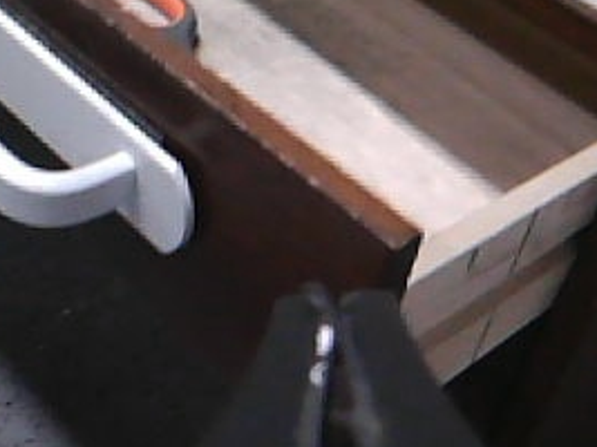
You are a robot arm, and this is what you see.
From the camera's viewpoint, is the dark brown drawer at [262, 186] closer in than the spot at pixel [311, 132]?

yes

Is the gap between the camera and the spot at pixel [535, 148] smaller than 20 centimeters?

no

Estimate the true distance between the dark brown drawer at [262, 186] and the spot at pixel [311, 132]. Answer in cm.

12.1 centimeters

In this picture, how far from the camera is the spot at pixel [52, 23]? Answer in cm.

29.8 centimeters

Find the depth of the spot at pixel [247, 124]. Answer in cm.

25.5 centimeters

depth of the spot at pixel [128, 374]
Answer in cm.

44.5 centimeters

